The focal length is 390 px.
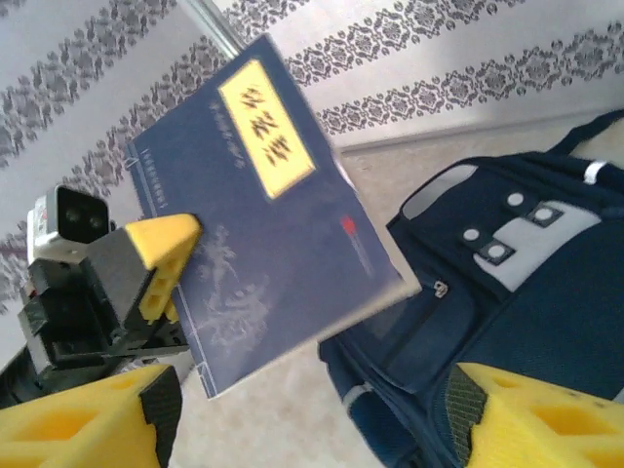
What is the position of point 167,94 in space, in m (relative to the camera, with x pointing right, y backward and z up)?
(-0.277, -0.728, 0.275)

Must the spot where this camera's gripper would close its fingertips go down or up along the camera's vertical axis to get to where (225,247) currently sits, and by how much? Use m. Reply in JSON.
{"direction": "up", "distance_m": 0.030}

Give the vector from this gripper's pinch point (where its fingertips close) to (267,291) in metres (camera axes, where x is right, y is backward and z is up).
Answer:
(-0.024, -0.106, 0.008)

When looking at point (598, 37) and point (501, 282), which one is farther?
point (598, 37)

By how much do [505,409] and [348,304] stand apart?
11.0 centimetres

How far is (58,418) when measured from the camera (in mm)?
71

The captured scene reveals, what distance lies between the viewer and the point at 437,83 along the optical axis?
635 millimetres

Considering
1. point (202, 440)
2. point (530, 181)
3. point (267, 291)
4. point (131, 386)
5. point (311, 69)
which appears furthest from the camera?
point (311, 69)

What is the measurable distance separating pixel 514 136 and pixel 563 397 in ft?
2.00

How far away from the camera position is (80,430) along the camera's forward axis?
2.57 inches

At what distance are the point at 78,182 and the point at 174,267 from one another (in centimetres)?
53.5

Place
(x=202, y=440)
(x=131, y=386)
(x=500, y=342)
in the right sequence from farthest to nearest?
(x=202, y=440), (x=500, y=342), (x=131, y=386)

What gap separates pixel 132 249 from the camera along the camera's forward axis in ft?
0.69

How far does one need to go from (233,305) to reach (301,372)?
1.243 feet

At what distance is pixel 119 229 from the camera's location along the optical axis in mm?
218

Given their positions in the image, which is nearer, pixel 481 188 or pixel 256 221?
pixel 256 221

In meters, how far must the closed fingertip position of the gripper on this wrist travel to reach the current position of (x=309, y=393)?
0.46

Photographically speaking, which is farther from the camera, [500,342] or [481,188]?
[481,188]

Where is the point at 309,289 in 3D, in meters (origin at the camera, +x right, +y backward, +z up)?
(-0.001, -0.188, -0.025)

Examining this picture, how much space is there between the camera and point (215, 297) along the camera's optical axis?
21.5cm

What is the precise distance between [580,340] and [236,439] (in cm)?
46.1

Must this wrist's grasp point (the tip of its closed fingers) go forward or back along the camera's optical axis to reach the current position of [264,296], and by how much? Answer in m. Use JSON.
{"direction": "forward", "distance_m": 0.107}

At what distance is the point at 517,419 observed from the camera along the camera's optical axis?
0.06 meters

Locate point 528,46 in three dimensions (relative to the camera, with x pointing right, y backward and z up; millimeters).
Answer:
(294, -514, 260)

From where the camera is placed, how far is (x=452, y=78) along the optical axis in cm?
61.3

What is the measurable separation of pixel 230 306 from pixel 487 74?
559 millimetres

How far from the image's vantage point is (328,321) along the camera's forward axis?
18.0 cm
